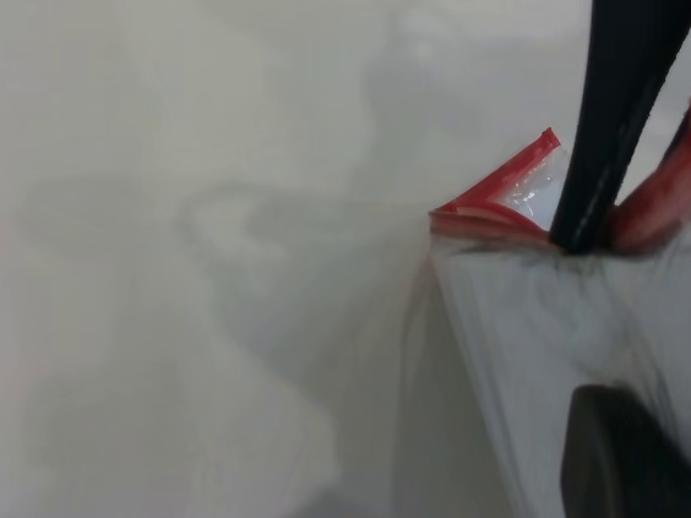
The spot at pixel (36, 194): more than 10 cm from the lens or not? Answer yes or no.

Yes.

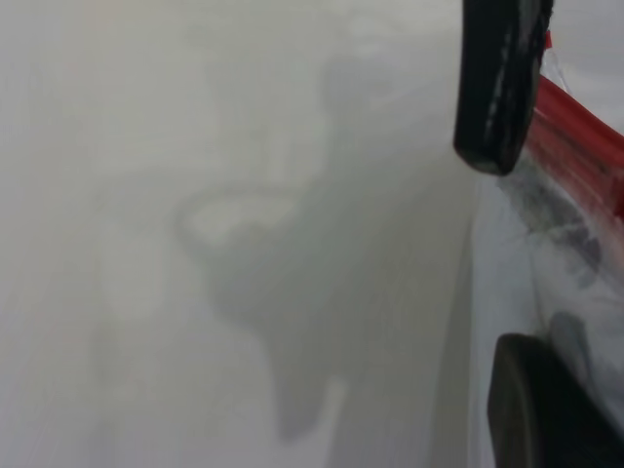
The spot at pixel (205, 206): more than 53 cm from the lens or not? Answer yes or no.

No.

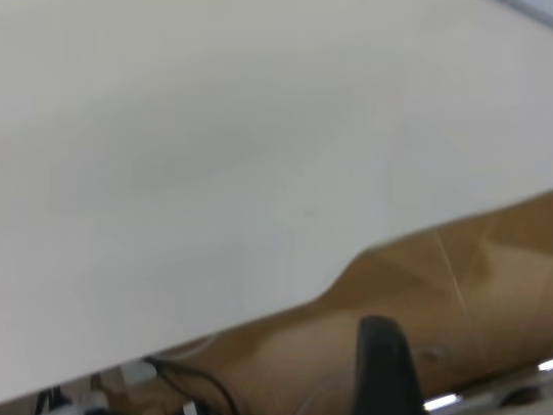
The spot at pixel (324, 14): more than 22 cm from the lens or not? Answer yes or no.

Yes.

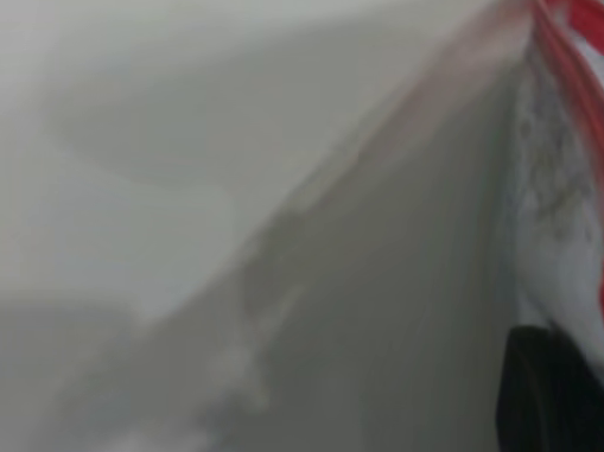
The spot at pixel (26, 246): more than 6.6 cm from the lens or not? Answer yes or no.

Yes.

